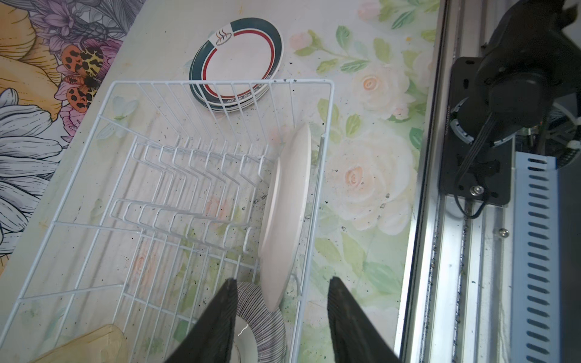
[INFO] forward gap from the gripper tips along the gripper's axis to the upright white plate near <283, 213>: 6 cm
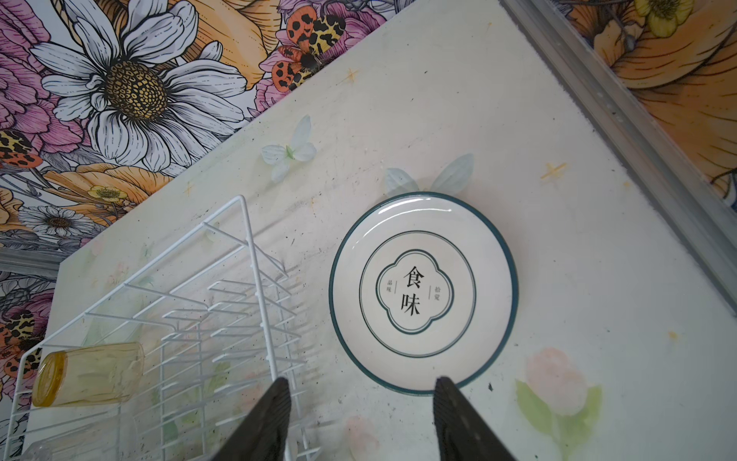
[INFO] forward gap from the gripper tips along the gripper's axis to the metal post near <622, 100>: 25 cm
